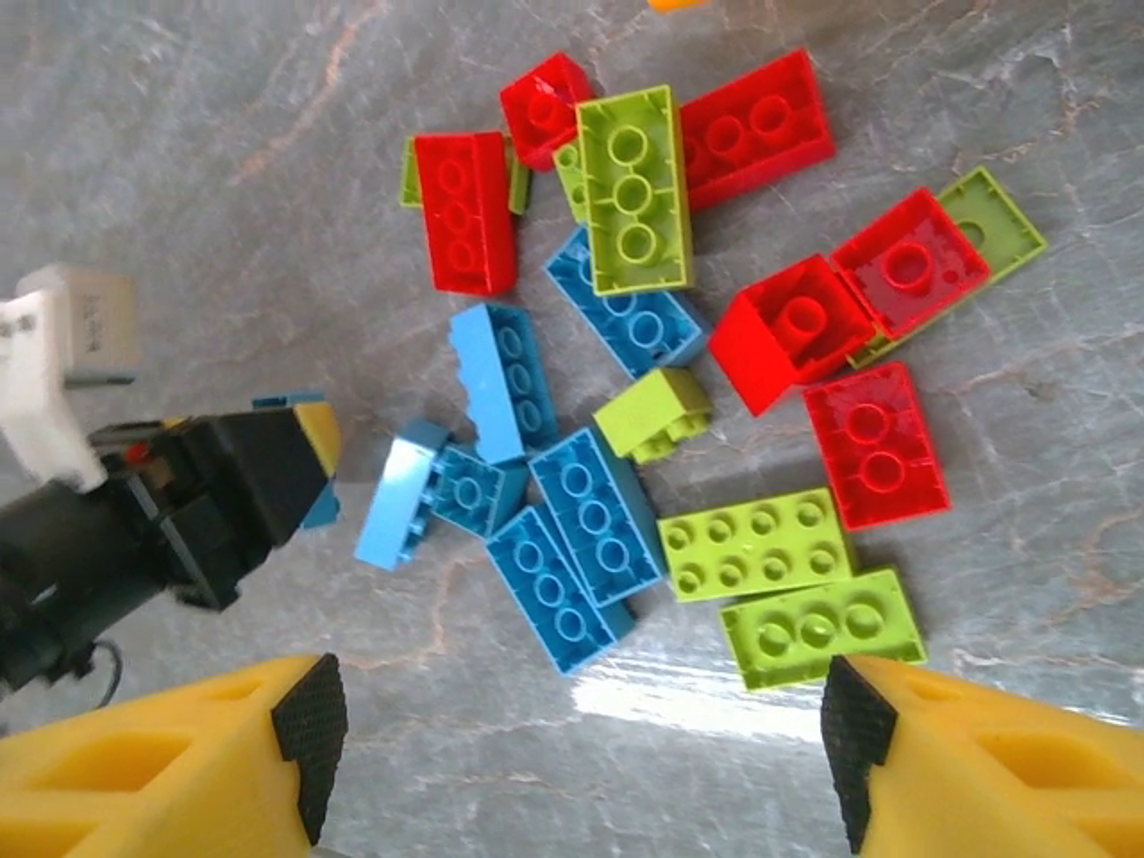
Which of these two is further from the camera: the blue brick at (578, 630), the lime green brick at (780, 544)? the blue brick
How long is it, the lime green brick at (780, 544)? approximately 6.3cm
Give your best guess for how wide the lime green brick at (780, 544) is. approximately 3.2cm
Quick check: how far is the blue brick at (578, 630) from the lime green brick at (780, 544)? approximately 9.2cm
